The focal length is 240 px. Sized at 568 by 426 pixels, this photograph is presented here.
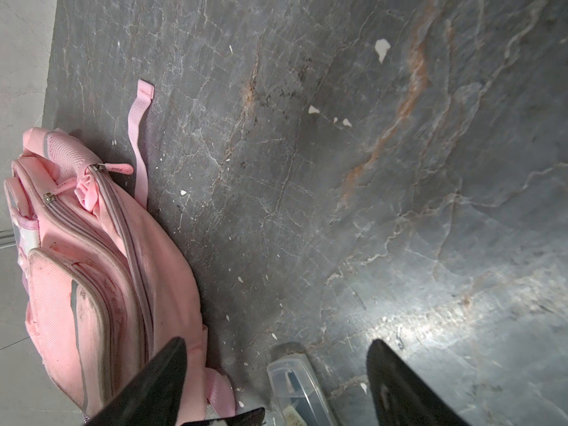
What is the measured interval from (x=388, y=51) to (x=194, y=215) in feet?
0.689

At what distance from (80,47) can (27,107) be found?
25.0 cm

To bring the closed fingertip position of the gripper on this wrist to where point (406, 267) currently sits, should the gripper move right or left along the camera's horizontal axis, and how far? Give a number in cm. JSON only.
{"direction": "right", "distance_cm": 7.5}

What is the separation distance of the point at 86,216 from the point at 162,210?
0.277ft

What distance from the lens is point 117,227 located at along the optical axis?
242mm

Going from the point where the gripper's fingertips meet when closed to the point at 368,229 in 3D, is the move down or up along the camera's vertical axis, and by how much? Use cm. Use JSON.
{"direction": "up", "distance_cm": 4.1}

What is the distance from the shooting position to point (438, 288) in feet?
0.455

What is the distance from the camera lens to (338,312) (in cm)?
17.6

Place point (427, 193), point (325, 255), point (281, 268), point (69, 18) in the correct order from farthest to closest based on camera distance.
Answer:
point (69, 18), point (281, 268), point (325, 255), point (427, 193)

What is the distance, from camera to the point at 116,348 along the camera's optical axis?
0.258 meters

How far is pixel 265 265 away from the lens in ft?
0.679

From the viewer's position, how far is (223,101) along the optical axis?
0.200 m

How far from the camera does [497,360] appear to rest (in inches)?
5.10

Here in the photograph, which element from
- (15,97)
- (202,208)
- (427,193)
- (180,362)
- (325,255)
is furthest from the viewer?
(15,97)

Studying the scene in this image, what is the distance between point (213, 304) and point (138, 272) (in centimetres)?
8.1

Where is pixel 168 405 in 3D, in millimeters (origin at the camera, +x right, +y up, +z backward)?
(-42, -64, -85)

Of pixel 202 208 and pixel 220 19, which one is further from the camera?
pixel 202 208

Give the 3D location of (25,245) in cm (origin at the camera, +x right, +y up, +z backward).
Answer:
(-33.5, -3.9, -30.4)

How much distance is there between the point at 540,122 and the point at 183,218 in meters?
0.274

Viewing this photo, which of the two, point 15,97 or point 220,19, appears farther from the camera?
point 15,97

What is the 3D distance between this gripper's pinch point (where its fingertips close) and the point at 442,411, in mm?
53

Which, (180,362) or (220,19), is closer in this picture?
(180,362)

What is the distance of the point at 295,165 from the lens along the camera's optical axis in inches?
6.84

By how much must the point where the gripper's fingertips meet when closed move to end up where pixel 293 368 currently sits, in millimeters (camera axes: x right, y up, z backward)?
(8, -77, -115)

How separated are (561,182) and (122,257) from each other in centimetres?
33.2

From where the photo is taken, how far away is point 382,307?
158mm

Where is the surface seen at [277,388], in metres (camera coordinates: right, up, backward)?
(-0.006, -0.155, -0.226)
